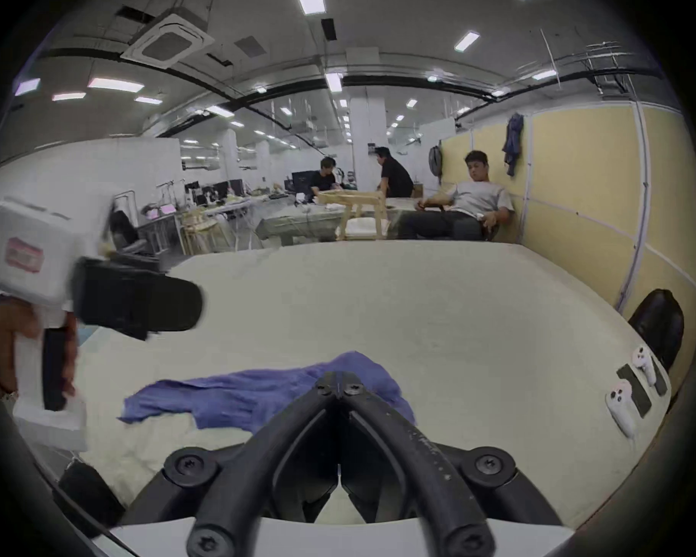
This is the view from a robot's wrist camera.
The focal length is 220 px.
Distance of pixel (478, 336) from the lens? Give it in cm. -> 42.1
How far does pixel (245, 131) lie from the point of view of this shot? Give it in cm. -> 608.3
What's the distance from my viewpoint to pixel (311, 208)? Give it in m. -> 2.274
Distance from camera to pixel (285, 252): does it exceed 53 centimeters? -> Yes
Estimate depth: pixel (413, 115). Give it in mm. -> 5861
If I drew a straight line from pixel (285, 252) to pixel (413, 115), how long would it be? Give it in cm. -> 777.9
